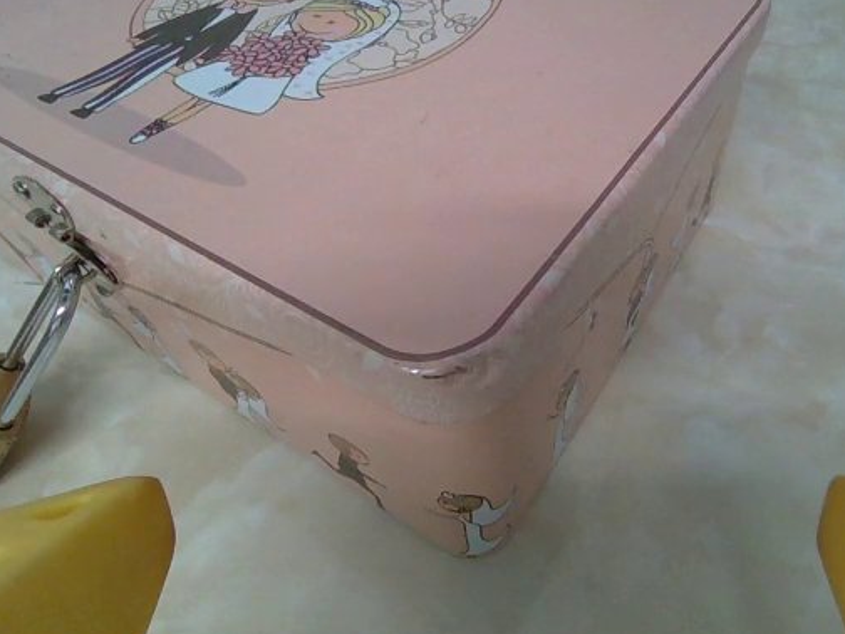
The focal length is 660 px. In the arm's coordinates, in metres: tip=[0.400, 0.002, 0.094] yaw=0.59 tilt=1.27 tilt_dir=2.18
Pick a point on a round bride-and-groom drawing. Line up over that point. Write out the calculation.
Round bride-and-groom drawing: at (267, 24)
Going straight down, the gripper lands: below the picture
Error right in the picture ≈ -0.069 m
Error up in the picture ≈ 0.151 m
Picture right, in the arm's axes = (cos(yaw), sin(yaw)) = (cos(0.59), sin(0.59)) = (0.831, 0.556)
Picture up, in the arm's axes = (-sin(yaw), cos(yaw)) = (-0.556, 0.831)
Move = error right * picture right + error up * picture up = -0.069 * (0.831, 0.556) + 0.151 * (-0.556, 0.831) = (-0.141, 0.087) m
New position = tip + move = (0.400, 0.002) + (-0.141, 0.087) = (0.259, 0.089) m
Length of the move = sqrt((-0.141)^2 + 0.087^2) = 0.166 m
Lined up before the move (within 0.02 m)? 0.166 >= 0.02, so no
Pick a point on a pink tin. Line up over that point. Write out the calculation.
Pink tin: at (386, 163)
Going straight down, the gripper lands: below the picture
Error right in the picture ≈ -0.025 m
Error up in the picture ≈ 0.082 m
Picture right, in the arm's axes = (cos(yaw), sin(yaw)) = (cos(0.59), sin(0.59)) = (0.831, 0.556)
Picture up, in the arm's axes = (-sin(yaw), cos(yaw)) = (-0.556, 0.831)
Move = error right * picture right + error up * picture up = -0.025 * (0.831, 0.556) + 0.082 * (-0.556, 0.831) = (-0.066, 0.054) m
New position = tip + move = (0.400, 0.002) + (-0.066, 0.054) = (0.334, 0.056) m
Length of the move = sqrt((-0.066)^2 + 0.054^2) = 0.085 m
Lined up before the move (within 0.02 m)? 0.085 >= 0.02, so no
